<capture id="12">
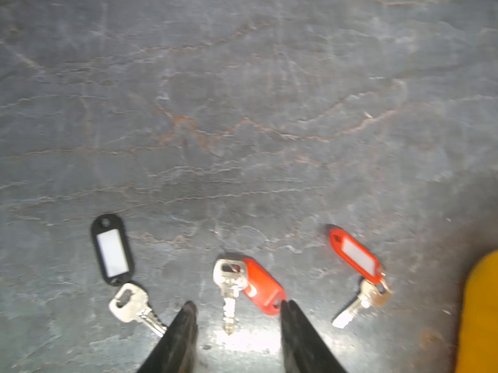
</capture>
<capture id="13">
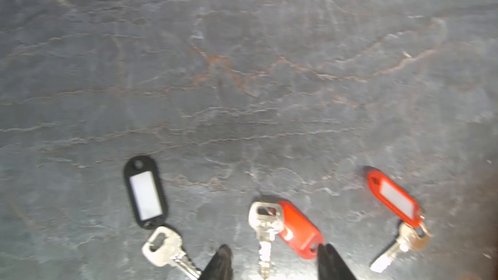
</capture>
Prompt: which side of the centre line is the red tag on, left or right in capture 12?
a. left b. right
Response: b.

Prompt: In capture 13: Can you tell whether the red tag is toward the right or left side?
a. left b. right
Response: b.

